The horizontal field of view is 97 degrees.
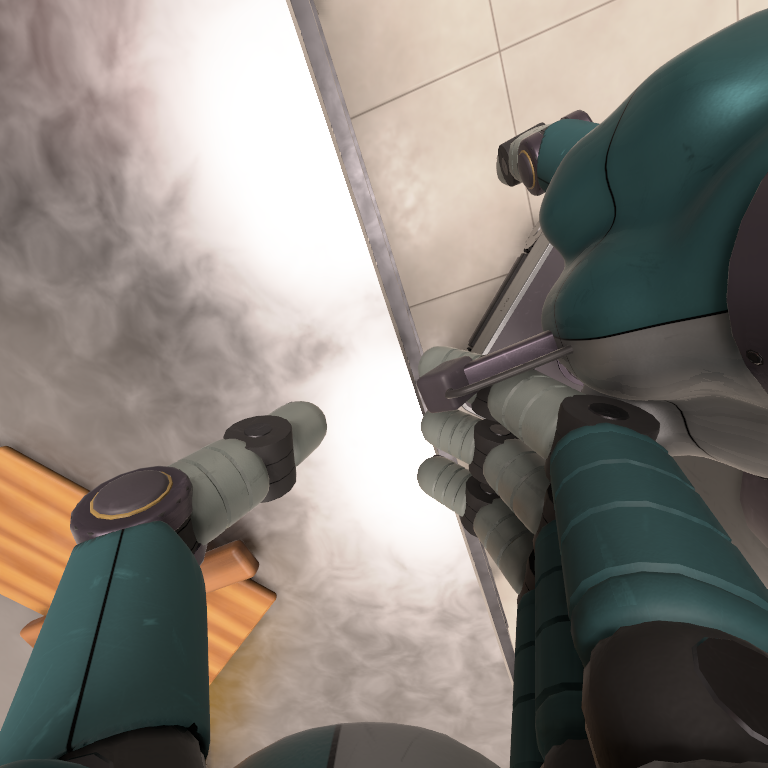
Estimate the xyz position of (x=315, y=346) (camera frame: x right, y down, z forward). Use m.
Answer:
(-0.073, -0.040, 0.356)

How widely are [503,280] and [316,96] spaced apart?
980 millimetres

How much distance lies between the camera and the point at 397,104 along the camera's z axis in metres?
1.01

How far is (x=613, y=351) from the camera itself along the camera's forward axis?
0.349 feet

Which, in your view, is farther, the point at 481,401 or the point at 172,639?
the point at 481,401

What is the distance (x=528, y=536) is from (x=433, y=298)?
3.591 feet

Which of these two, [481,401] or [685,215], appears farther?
[481,401]

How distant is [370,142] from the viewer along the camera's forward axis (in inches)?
41.28

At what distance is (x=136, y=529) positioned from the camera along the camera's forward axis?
10.2 cm

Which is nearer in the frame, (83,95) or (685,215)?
(685,215)

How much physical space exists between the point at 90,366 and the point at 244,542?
11.11 inches

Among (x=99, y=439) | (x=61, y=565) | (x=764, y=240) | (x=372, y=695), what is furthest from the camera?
(x=372, y=695)

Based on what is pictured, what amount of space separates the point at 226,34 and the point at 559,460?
40.4 cm

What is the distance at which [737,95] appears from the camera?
8.6 cm

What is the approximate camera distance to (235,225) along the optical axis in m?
0.32

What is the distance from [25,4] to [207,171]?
18.7 centimetres

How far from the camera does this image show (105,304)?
359mm

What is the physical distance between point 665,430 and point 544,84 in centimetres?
126.7

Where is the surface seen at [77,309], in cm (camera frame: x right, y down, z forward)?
(-33.2, -8.1, 36.3)

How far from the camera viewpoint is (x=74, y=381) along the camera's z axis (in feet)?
1.28

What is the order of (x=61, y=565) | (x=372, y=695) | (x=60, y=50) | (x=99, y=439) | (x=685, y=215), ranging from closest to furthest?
(x=685, y=215)
(x=60, y=50)
(x=99, y=439)
(x=61, y=565)
(x=372, y=695)

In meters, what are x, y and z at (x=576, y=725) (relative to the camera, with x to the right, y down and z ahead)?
(0.039, 0.070, 0.069)

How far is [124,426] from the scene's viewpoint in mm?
405
